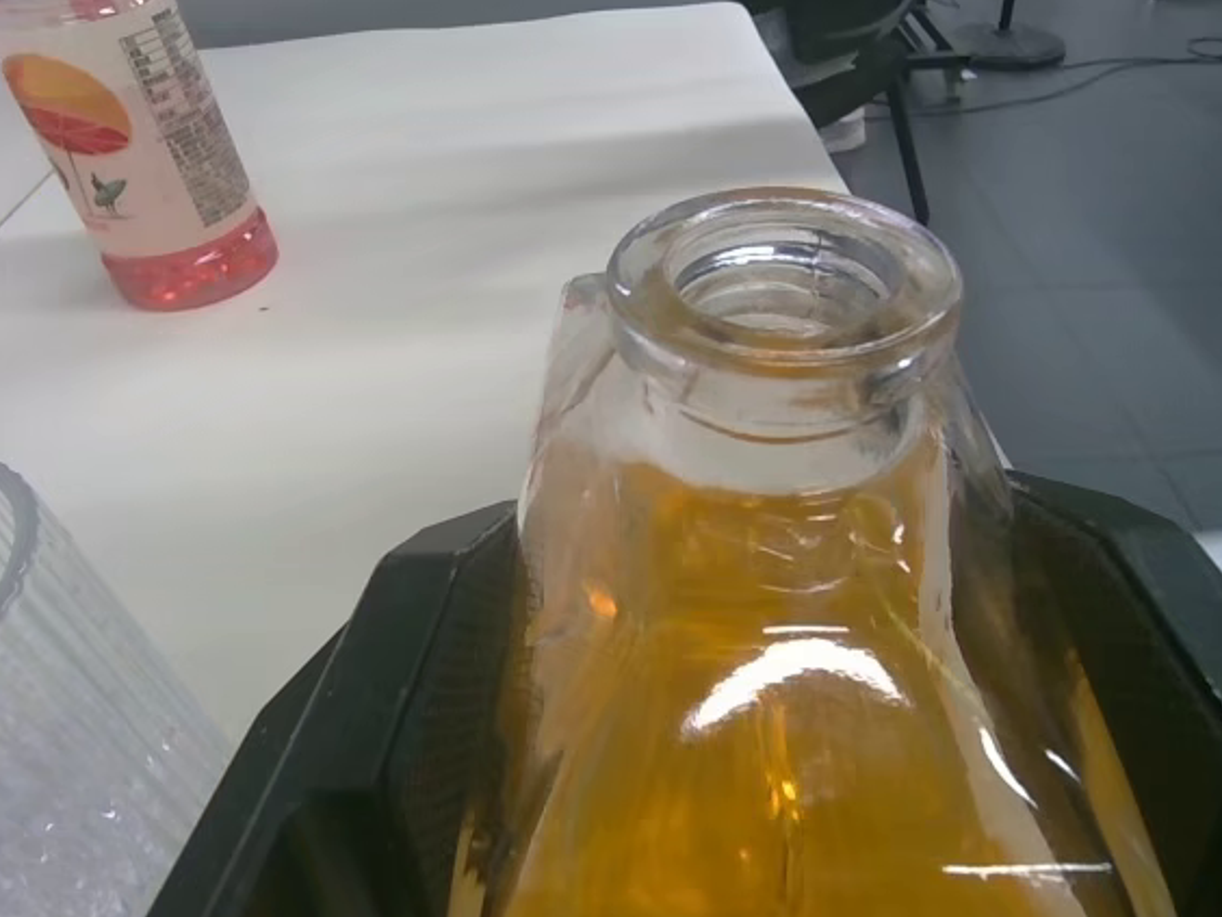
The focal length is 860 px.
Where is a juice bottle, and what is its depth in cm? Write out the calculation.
Location: (92, 48)
Endpoints: (40, 136), (202, 68)
Apparent span = sqrt((202 - 40)**2 + (136 - 68)**2) = 176 px
Actual span ~ 5.8 cm
Distance = focal length * actual span / apparent span = 860 * 5.8 / 176 = 28.3 cm
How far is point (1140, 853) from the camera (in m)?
0.067
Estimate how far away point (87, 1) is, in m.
0.270
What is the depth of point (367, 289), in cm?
33.8
